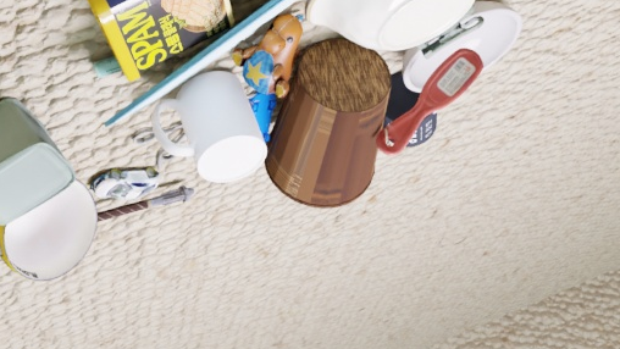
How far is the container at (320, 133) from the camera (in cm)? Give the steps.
Edge pixels: (347, 39), (310, 206)
Real size parallel to the image plane ≈ 19.0 cm
Size in pixels = sqrt((347 - 310)^2 + (206 - 39)^2) = 171 px
Focal length ≈ 1120 px
Distance from the camera = focal length * real size / size in pixels = 1120 * 19.0 / 171 = 124.4 cm
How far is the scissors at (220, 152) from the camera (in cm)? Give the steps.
Edge pixels: (147, 134), (263, 156)
Real size parallel to the image plane ≈ 13.2 cm
Size in pixels = sqrt((263 - 147)^2 + (156 - 134)^2) = 118 px
Distance from the camera = focal length * real size / size in pixels = 1120 * 13.2 / 118 = 125.3 cm
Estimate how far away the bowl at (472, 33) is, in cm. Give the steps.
Edge pixels: (408, 89), (514, 10)
Real size parallel to the image plane ≈ 15.2 cm
Size in pixels = sqrt((514 - 408)^2 + (89 - 10)^2) = 132 px
Distance from the camera = focal length * real size / size in pixels = 1120 * 15.2 / 132 = 129.0 cm
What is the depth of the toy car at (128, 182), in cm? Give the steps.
Edge pixels: (88, 185), (159, 183)
Real size parallel to the image plane ≈ 8.2 cm
Size in pixels = sqrt((159 - 88)^2 + (185 - 183)^2) = 71 px
Distance from the camera = focal length * real size / size in pixels = 1120 * 8.2 / 71 = 129.4 cm
